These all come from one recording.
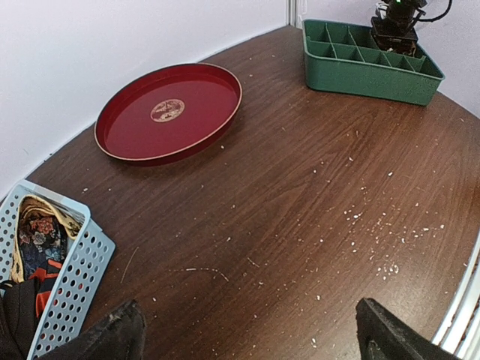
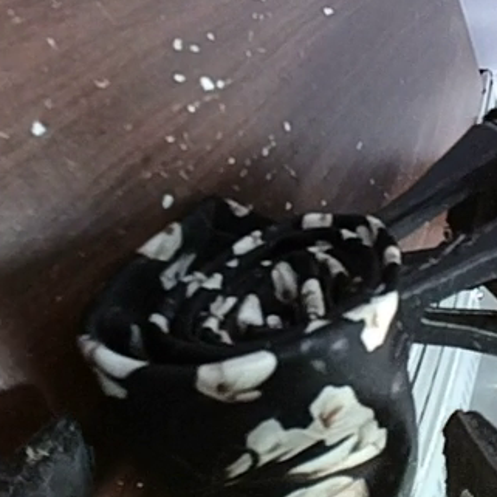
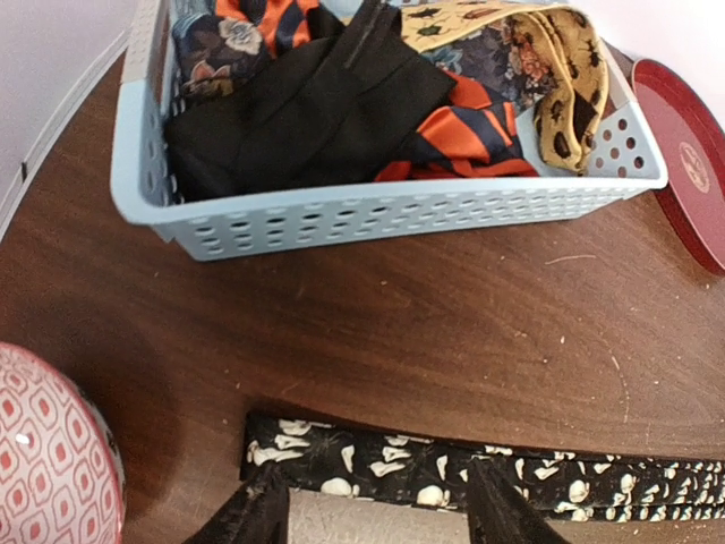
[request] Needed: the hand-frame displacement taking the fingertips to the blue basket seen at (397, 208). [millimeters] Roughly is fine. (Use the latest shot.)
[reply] Right: 8 mm / up: 47 mm / forward: 98 mm.
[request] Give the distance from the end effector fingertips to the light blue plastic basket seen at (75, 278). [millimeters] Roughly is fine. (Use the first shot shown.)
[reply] Around 251 mm.
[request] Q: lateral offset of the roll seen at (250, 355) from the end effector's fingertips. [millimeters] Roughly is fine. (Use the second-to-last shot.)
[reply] Left: 3 mm.
